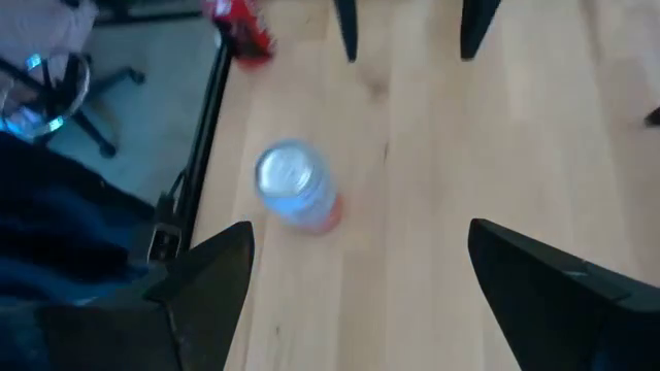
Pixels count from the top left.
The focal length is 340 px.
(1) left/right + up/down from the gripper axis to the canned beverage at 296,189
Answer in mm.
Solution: left: 37 millimeters and down: 44 millimeters
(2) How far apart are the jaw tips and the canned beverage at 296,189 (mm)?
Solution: approximately 172 millimeters
